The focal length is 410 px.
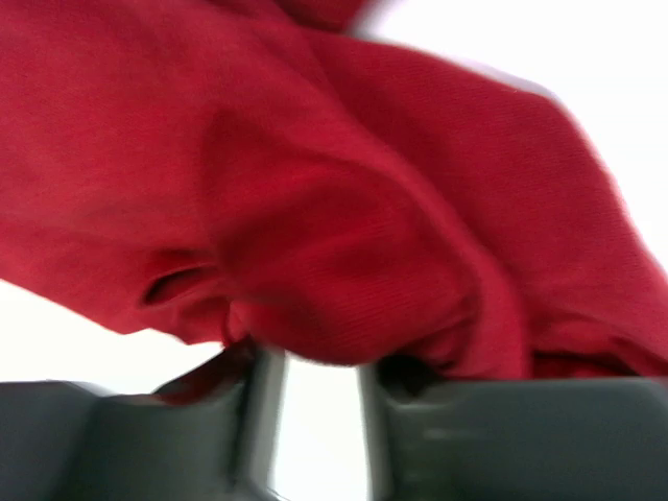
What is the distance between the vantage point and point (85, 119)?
0.086 m

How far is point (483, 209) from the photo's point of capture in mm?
97

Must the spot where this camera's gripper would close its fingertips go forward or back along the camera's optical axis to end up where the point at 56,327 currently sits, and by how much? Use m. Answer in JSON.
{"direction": "forward", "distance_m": 0.080}

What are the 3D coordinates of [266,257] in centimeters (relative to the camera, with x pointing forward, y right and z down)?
(9.1, -1.5, 0.1)

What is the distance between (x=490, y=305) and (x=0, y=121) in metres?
0.120

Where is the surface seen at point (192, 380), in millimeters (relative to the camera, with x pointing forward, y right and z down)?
(78, -27, 24)

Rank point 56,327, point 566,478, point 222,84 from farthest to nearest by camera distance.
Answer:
1. point 56,327
2. point 222,84
3. point 566,478

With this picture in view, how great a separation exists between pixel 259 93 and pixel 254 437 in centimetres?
6.8

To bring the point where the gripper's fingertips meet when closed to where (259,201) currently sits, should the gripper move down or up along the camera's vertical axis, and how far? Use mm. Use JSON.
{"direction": "up", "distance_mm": 30}

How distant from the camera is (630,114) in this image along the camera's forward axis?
0.292ft

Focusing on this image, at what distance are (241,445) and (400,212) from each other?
0.055 meters

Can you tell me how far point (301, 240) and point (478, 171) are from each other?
0.143 feet

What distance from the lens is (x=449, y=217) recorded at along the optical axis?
0.310 feet

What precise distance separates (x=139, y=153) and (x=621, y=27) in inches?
3.98

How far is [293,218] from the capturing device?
0.288 feet

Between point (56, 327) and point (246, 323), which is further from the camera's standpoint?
point (56, 327)

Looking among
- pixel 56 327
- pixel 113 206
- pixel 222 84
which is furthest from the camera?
pixel 56 327

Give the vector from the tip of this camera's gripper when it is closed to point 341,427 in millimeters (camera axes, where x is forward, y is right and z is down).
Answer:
(85, 8, 80)

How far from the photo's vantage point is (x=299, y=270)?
0.088 metres

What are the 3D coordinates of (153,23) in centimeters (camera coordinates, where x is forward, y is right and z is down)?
(7.5, -3.4, -4.3)

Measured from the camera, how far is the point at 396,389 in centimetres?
7.1

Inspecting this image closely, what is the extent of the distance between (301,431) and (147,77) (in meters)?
0.225

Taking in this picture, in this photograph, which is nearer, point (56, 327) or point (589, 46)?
point (589, 46)

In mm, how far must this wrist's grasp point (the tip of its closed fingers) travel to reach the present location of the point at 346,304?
63

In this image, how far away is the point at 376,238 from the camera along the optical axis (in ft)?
0.291

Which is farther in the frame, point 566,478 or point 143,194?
point 143,194

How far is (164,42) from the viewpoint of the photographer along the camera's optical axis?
77 mm
